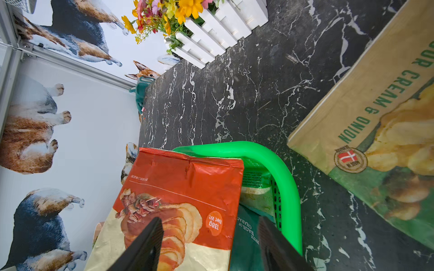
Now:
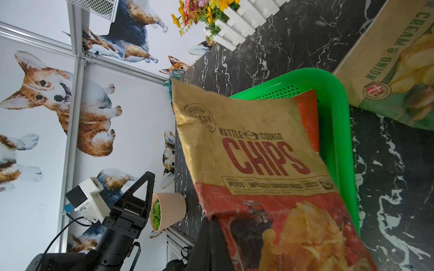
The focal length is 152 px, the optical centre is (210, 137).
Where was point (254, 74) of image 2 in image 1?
[220, 101]
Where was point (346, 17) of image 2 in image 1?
[320, 58]
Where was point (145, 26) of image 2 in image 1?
[99, 24]
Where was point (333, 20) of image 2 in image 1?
[305, 59]
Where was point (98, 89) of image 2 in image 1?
[39, 90]
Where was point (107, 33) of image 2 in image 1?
[50, 24]
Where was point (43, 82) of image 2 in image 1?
out of view
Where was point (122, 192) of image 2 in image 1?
[60, 217]
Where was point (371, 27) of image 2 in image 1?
[348, 76]
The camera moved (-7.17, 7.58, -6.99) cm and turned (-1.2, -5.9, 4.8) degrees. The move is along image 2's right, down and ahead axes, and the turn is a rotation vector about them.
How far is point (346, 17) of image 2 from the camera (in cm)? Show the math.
In image 1: (320, 58)
Lens distortion: small, but non-square pixels can throw off triangulation
Depth ≈ 28.3 cm
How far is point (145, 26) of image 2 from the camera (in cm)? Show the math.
In image 1: (99, 24)
Lens distortion: small, but non-square pixels can throw off triangulation
Depth ≈ 55.4 cm
